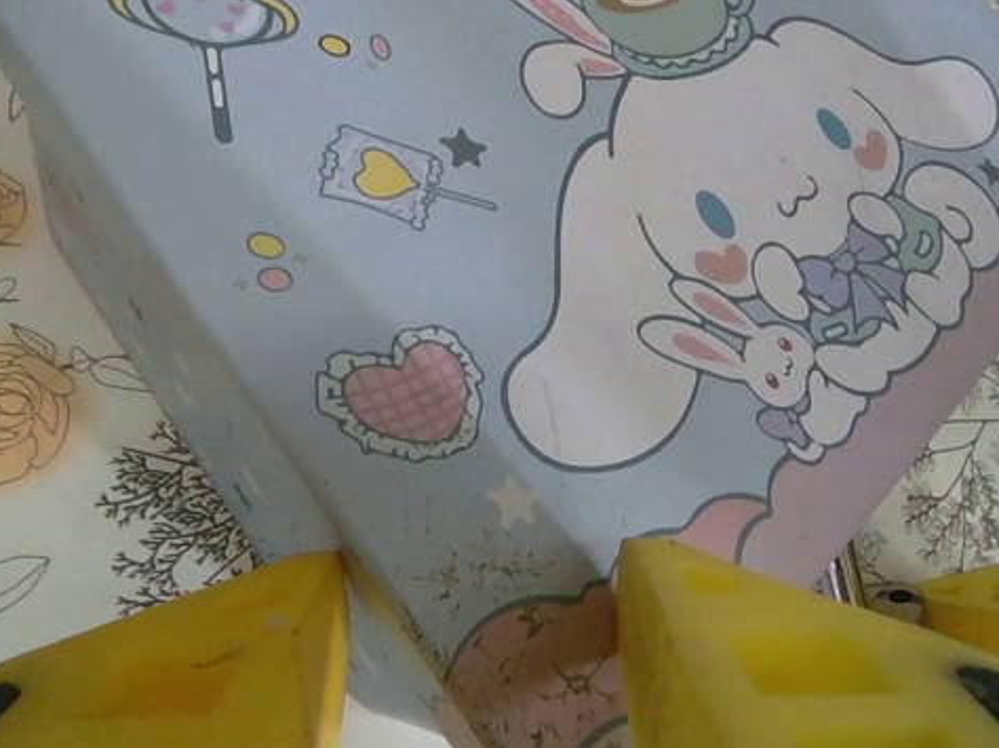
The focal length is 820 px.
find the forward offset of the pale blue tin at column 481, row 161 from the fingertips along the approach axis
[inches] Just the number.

1.4

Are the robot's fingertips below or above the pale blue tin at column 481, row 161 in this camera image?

below

